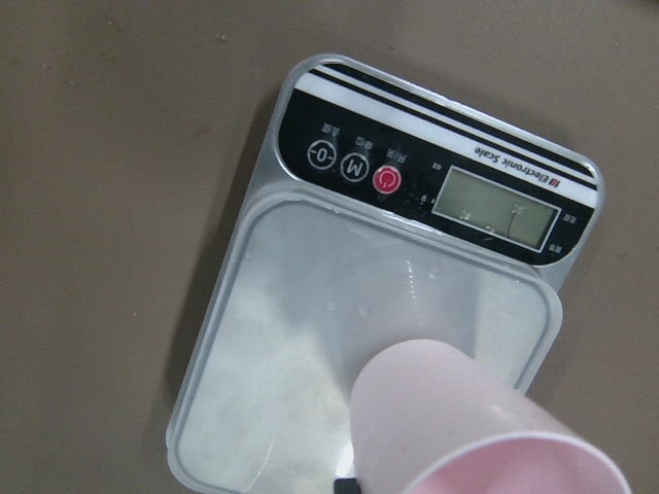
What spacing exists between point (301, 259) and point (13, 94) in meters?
0.14

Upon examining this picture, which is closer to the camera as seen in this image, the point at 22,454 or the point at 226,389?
the point at 226,389

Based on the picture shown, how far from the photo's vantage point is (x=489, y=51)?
0.685ft

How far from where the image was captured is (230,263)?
0.19m

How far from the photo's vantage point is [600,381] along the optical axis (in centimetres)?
26.2

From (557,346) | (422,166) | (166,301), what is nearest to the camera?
(422,166)

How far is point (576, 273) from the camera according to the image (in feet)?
0.80

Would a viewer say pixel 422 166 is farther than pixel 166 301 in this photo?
No

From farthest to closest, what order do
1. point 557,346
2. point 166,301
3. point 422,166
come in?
point 557,346
point 166,301
point 422,166

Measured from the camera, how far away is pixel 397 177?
200 millimetres

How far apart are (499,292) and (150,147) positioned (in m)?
0.16

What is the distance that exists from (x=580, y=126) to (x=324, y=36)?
4.86 inches

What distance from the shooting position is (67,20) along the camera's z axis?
0.639 feet

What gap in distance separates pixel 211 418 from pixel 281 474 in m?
0.04

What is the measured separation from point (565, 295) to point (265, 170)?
0.543 feet

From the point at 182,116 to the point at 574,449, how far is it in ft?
0.63

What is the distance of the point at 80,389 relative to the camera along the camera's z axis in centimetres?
24.3

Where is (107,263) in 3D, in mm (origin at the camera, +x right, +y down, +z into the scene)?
(-104, 7, 225)

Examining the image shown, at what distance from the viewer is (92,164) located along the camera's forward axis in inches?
8.33

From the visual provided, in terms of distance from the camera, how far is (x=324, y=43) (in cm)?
20.3

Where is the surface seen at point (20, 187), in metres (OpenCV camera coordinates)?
(-0.138, -0.028, 0.213)

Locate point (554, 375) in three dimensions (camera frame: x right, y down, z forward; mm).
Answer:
(121, 68, 259)
